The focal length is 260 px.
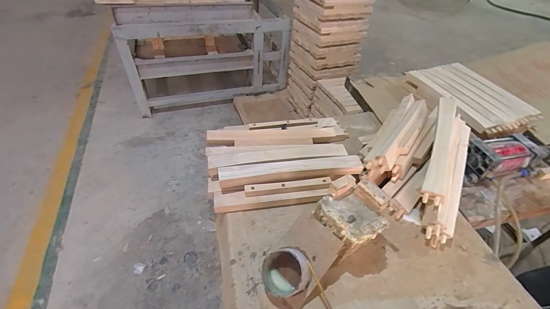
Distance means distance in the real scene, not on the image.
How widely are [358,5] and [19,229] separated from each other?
2.640 metres

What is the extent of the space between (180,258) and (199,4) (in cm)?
177.2

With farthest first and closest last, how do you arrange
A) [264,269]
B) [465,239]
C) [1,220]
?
1. [1,220]
2. [465,239]
3. [264,269]

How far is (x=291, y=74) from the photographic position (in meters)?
2.328

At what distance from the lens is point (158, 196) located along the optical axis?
1.710 m

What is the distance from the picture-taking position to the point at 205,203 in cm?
167.9

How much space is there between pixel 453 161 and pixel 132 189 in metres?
1.776

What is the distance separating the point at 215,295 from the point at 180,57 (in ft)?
5.863

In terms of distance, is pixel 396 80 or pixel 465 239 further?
pixel 396 80

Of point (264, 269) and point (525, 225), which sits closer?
point (264, 269)

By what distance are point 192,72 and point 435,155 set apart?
200.4cm

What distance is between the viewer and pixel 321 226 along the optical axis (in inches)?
21.08

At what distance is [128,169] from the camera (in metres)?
1.896

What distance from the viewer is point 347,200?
558 millimetres

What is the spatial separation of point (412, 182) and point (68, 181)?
2.215m

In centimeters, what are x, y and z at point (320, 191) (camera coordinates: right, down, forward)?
(11.9, 9.6, 68.9)

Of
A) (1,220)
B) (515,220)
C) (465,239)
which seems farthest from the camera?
(1,220)

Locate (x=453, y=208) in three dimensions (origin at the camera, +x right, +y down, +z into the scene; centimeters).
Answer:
(43.2, 13.2, 63.6)

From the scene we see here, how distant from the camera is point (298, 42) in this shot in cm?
204.7

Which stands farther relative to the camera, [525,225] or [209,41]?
[209,41]

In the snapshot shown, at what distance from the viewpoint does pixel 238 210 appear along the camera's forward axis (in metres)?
0.663

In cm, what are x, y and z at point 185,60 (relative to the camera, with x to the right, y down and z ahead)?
(-73.6, -77.2, 215.6)

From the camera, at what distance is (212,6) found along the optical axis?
6.382ft
